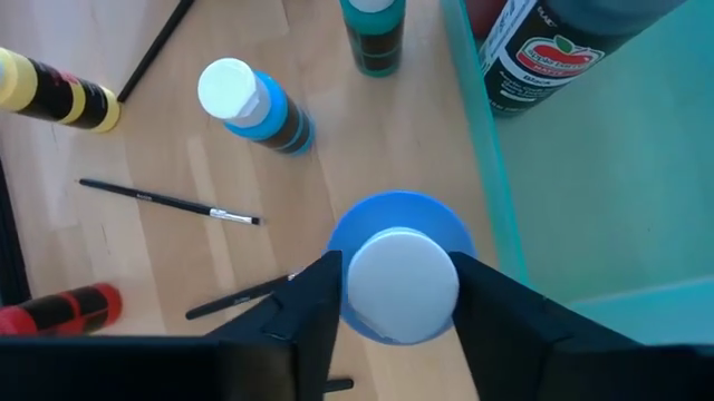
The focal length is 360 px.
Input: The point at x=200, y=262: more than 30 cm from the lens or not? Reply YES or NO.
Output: NO
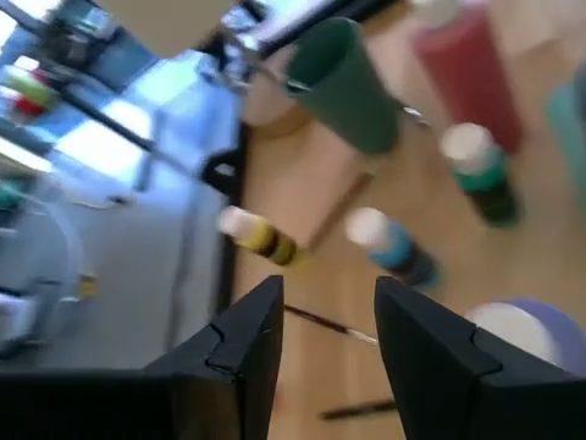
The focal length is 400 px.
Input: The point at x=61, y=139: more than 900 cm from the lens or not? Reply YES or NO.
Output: NO
